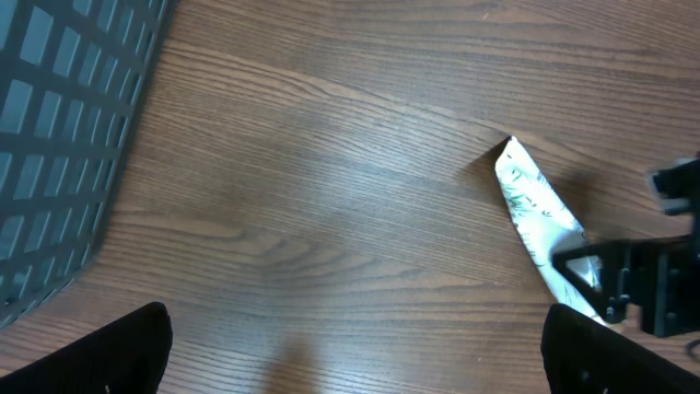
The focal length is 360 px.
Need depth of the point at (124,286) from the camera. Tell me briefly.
33.6 centimeters, roughly.
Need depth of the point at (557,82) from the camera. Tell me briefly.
36.7 centimeters, roughly.
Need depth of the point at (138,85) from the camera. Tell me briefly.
29.6 centimeters, roughly.
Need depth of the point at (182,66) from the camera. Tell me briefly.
33.2 centimeters, roughly.
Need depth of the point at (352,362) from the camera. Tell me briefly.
36.0 centimeters, roughly.
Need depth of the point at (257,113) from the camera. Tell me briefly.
34.0 centimeters, roughly.
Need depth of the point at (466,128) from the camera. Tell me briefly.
Somewhere near 36.0 centimeters.
